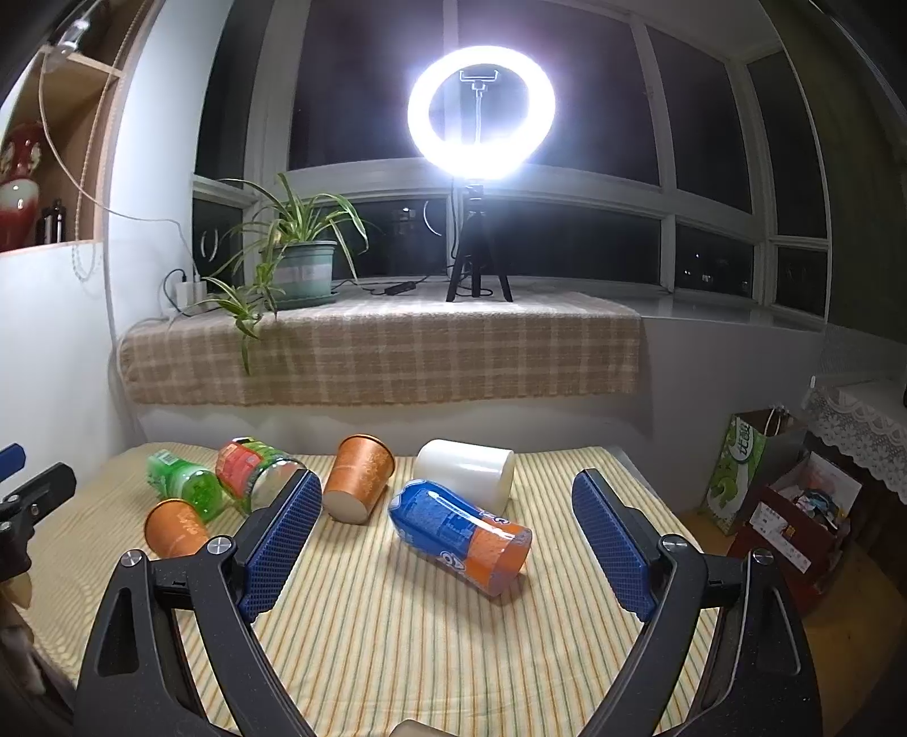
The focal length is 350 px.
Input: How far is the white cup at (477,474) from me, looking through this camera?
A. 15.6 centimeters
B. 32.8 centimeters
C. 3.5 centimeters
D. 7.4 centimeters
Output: B
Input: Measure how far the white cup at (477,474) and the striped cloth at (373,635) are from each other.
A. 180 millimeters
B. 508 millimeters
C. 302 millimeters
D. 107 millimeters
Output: A
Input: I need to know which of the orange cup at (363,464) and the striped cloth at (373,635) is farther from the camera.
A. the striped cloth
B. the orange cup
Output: B
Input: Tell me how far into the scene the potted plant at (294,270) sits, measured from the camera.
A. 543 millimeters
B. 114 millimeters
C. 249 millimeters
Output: A
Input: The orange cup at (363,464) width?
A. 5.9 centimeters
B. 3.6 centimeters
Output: A
